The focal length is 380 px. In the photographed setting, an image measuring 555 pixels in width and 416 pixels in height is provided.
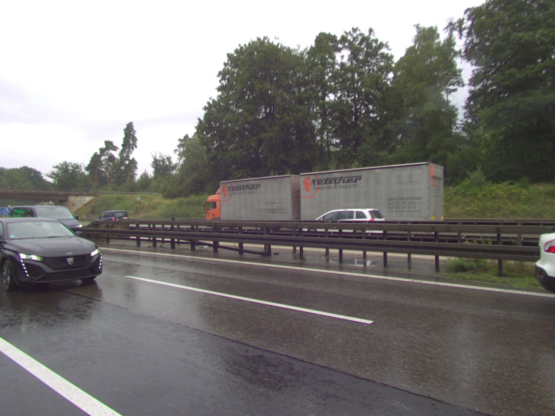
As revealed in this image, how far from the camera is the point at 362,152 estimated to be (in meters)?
48.7

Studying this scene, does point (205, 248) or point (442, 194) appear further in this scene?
point (442, 194)

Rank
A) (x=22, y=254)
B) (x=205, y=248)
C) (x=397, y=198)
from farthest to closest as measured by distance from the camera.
(x=397, y=198) > (x=205, y=248) > (x=22, y=254)

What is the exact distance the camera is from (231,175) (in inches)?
2496

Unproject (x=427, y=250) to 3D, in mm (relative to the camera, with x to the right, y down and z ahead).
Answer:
(3591, 1010, 9438)

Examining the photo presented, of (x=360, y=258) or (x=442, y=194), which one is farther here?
(x=442, y=194)

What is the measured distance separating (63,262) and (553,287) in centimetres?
835

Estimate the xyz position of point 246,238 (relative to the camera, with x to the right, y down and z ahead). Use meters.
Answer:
(-1.08, 1.05, 13.06)

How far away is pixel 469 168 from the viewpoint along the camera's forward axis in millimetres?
19836

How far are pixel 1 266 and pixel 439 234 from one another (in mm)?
11026

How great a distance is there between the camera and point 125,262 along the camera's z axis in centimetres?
1141

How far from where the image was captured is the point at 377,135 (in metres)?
51.1

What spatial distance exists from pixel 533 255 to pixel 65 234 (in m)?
9.29

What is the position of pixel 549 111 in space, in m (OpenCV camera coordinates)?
(25.48, -8.81, 37.94)

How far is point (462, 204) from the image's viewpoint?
20.0m

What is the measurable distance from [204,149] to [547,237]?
225 ft

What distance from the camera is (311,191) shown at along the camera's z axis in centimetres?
2549

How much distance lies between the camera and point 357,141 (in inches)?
2193

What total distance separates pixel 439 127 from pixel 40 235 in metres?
43.6

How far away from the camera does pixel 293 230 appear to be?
45.9 ft

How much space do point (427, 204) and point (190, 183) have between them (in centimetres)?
5400

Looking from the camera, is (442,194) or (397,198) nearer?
(442,194)

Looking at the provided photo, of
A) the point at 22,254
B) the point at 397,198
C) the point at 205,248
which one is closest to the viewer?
the point at 22,254
